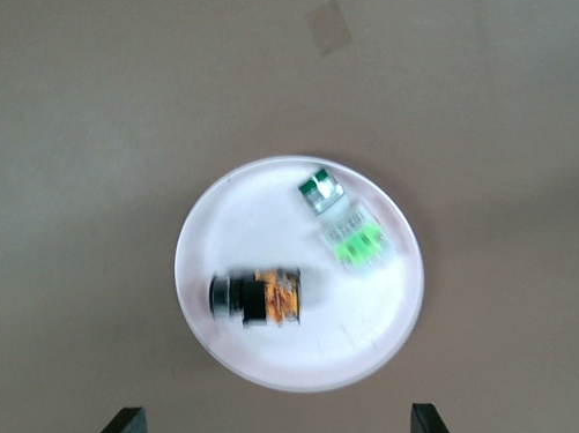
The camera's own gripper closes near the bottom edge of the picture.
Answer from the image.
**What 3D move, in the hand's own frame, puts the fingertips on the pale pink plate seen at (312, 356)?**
right 0.012 m / down 0.046 m / forward 0.200 m

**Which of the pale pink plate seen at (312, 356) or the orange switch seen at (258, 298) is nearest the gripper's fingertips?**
the orange switch

